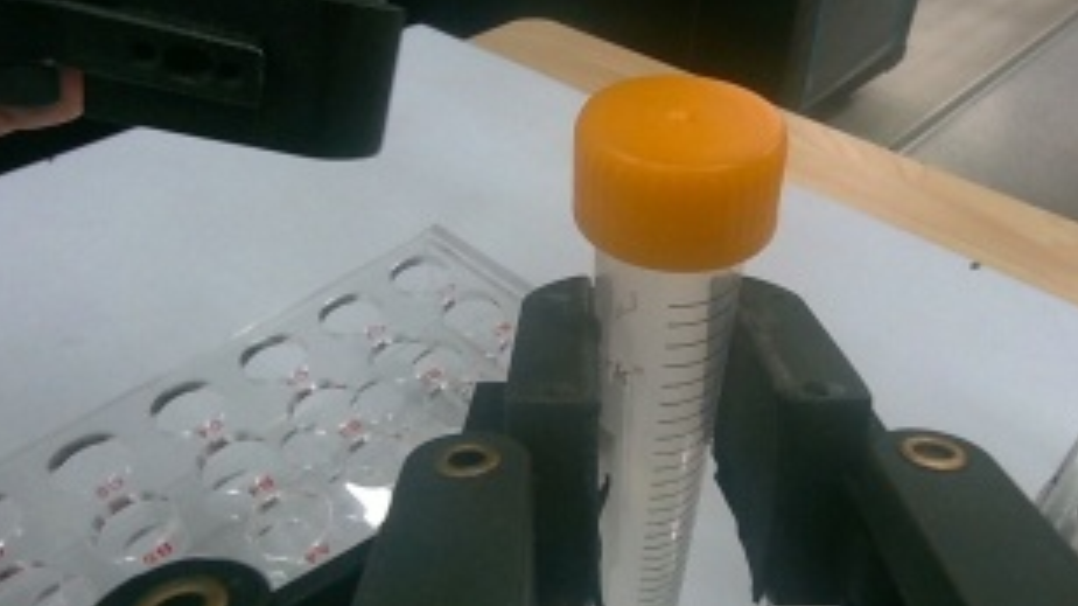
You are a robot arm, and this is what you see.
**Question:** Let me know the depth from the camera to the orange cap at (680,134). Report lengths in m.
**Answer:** Looks like 0.068 m.

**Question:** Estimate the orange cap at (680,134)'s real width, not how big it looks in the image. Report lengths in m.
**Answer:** Roughly 0.019 m.

